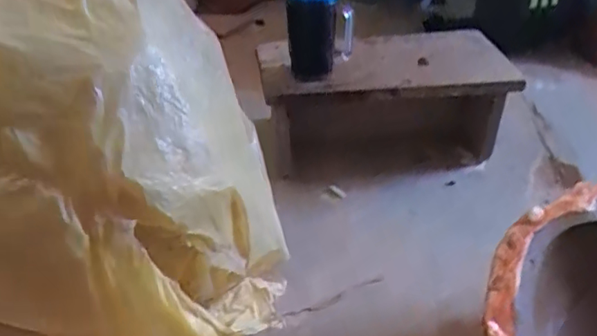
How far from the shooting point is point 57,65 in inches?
14.82

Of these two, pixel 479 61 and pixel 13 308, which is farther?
pixel 479 61

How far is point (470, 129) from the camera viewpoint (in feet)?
2.806

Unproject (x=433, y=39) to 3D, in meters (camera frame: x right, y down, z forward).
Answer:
(0.221, -0.210, 0.892)

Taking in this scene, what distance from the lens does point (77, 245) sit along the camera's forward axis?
435mm

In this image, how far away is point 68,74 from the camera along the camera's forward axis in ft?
1.259

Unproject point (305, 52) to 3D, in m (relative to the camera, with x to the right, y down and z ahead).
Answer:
(0.011, -0.181, 0.852)

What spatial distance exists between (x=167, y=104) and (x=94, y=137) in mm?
63

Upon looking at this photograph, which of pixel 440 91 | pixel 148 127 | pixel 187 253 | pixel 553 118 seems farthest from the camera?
pixel 553 118

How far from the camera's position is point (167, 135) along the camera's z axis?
0.452 meters

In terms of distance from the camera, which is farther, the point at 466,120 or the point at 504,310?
the point at 466,120

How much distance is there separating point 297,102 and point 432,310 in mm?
341

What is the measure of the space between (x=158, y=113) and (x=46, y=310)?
0.201 m

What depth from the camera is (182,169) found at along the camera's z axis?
1.568 ft

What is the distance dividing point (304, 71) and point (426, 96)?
0.674ft

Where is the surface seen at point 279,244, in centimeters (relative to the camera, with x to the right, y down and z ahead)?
(-2.2, 9.1, 64.8)

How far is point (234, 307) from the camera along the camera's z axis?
594mm

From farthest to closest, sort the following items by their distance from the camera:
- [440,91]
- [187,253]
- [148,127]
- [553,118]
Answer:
[553,118], [440,91], [187,253], [148,127]

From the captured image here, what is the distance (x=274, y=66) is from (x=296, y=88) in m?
0.052

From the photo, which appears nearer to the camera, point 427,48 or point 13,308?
point 13,308

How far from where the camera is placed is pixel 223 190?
1.622ft

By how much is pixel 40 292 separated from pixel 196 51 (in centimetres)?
25.2

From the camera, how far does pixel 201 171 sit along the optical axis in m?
0.480
